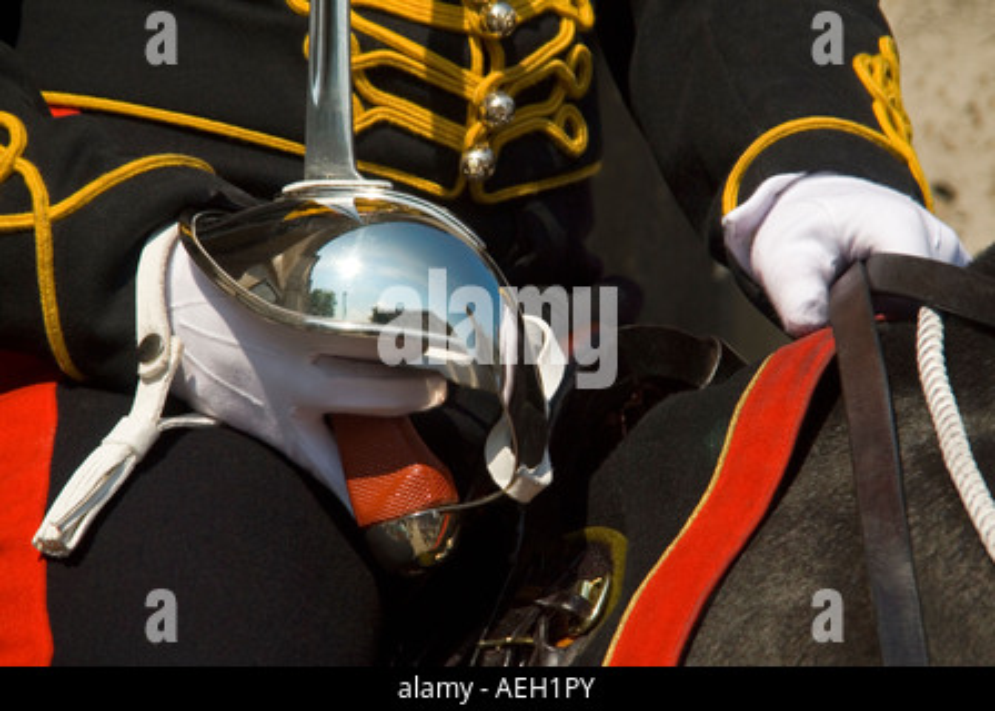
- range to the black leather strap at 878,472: 100.3 centimetres.
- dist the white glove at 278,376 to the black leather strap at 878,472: 34.0 centimetres.
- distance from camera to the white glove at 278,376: 112.7 centimetres.
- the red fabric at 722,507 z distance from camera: 104.5 centimetres.
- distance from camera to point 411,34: 129.7 centimetres.
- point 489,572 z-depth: 120.1 centimetres.
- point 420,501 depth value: 112.9 centimetres.
